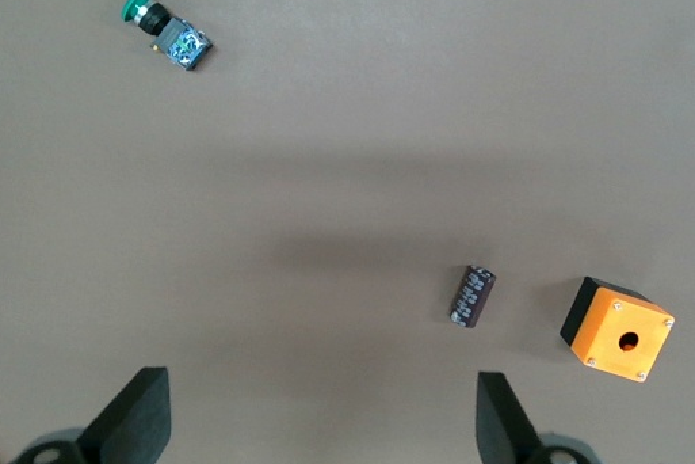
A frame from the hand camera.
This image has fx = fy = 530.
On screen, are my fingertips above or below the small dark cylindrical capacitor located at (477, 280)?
below
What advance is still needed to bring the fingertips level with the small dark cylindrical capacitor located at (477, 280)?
38.1 centimeters
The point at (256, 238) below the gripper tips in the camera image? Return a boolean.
false
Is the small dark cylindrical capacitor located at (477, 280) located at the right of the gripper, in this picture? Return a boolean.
true
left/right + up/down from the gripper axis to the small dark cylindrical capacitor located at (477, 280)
right: 13.6 centimeters and down: 7.6 centimeters
